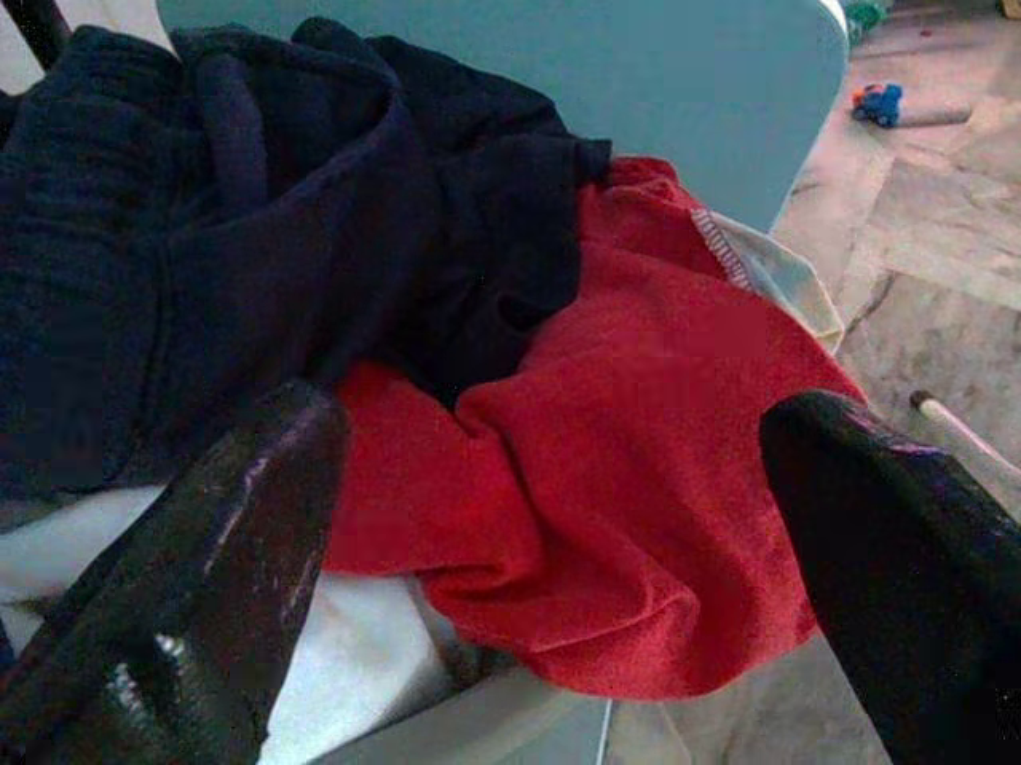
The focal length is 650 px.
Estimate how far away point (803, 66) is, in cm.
27.8
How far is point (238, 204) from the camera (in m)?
0.17
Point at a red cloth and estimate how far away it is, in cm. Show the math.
Pixel: (586, 518)
Endpoints: (448, 616), (795, 323)
Size in the image = sqrt((795 - 448)^2 + (616 - 323)^2) = 454 px
Real size ≈ 11.5 cm
Distance = focal length * real size / size in the image = 650 * 11.5 / 454 = 16.5 cm
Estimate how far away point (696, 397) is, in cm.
16.1
